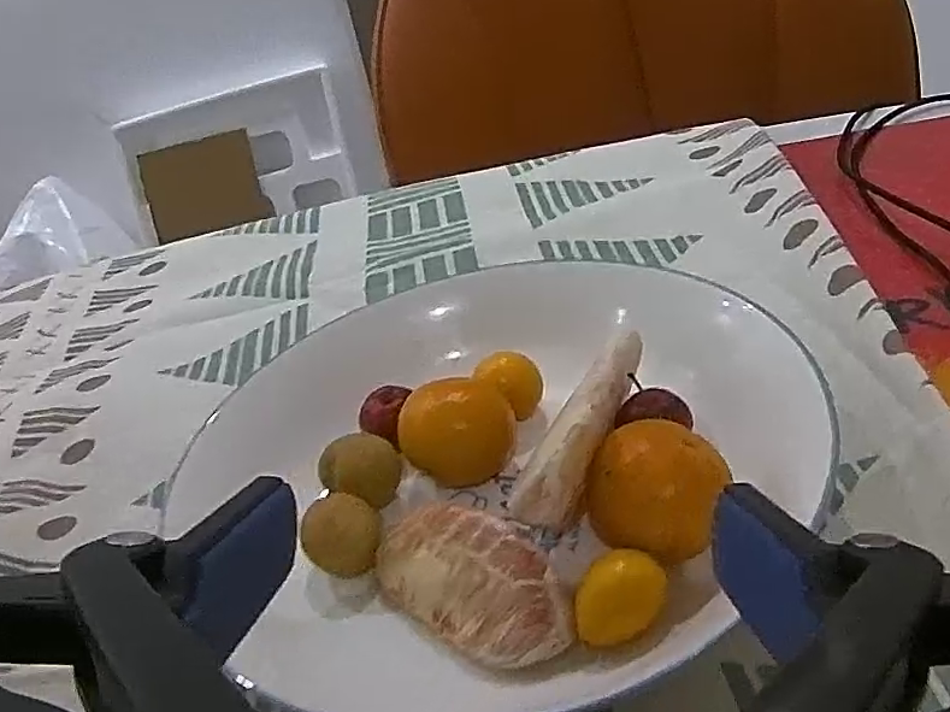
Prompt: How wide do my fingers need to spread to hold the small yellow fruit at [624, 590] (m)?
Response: 0.024 m.

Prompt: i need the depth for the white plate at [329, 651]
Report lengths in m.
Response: 0.237 m.

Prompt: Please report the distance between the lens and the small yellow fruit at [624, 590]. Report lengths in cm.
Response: 22.1 cm.

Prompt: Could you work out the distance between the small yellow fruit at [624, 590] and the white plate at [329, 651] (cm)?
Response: 8.6 cm.

